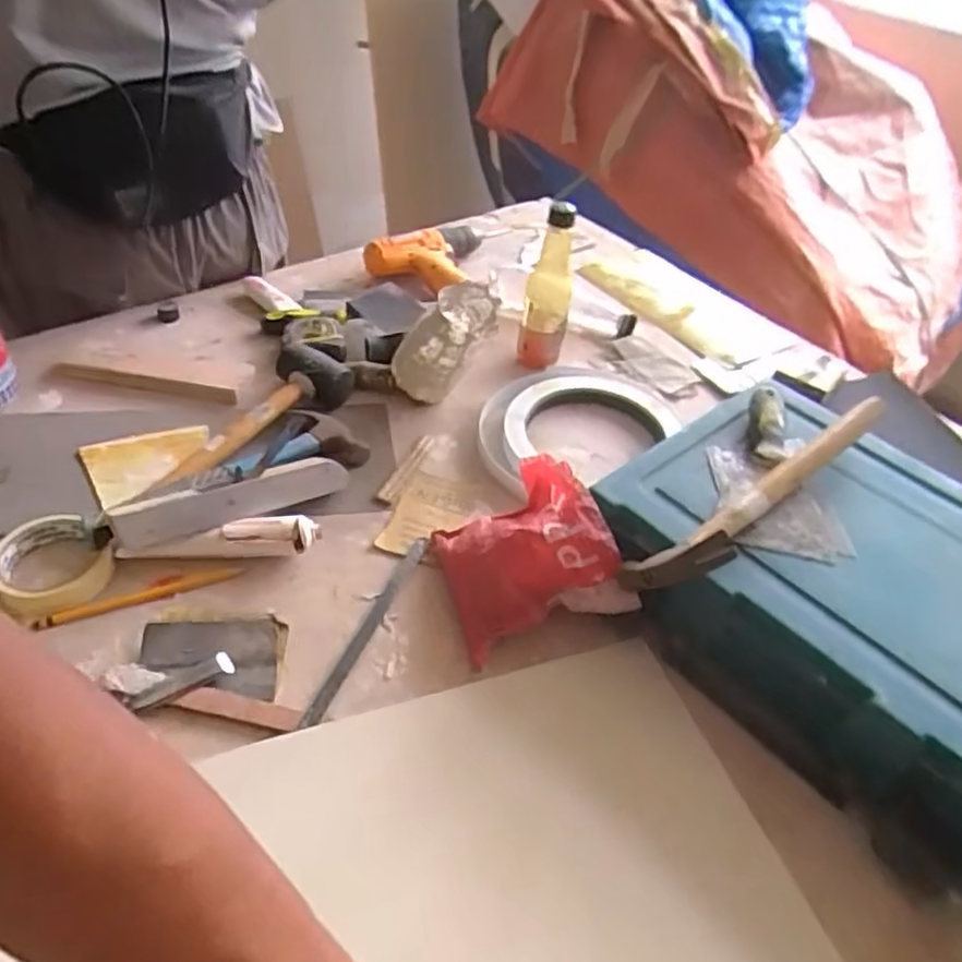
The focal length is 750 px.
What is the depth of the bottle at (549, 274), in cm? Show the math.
Opposite edges: (562, 200), (537, 368)
Actual span: about 20.0 cm
Span in the image = sqrt((562 - 537)^2 + (368 - 200)^2) = 170 px
Distance = focal length * actual span / span in the image = 750 * 20.0 / 170 = 88.2 cm
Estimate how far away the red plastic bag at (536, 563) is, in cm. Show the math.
Opposite edges: (450, 600), (596, 502)
Actual span: about 15.3 cm
Span in the image = sqrt((596 - 450)^2 + (600 - 502)^2) = 176 px
Distance = focal length * actual span / span in the image = 750 * 15.3 / 176 = 65.2 cm
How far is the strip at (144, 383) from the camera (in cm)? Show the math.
Opposite edges: (53, 368), (237, 397)
Actual span: about 20.6 cm
Span in the image = sqrt((237 - 53)^2 + (397 - 368)^2) = 186 px
Distance = focal length * actual span / span in the image = 750 * 20.6 / 186 = 83.1 cm
